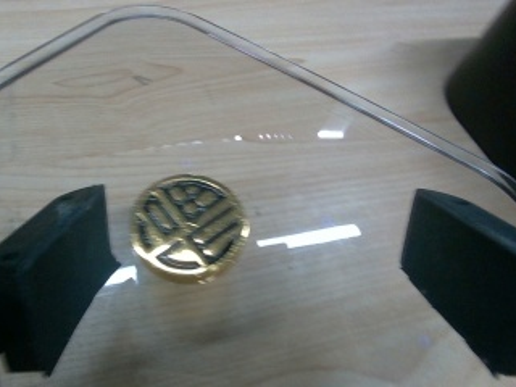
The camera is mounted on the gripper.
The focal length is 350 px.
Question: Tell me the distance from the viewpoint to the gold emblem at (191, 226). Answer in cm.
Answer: 9.9cm.

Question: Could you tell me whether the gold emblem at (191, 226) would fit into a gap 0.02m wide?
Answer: No.

